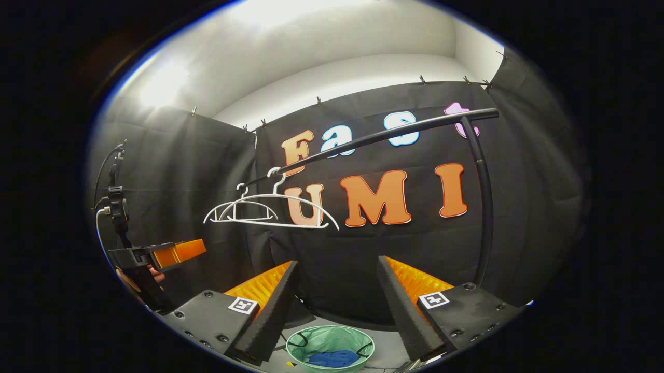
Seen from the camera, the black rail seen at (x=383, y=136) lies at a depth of 0.307 m.
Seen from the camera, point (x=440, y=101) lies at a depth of 0.733 m.
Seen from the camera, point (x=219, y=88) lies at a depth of 1.509 m.
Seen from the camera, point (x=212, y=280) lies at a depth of 0.711 m.
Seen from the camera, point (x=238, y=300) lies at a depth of 0.069 m.
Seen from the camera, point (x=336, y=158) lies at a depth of 0.984 m.
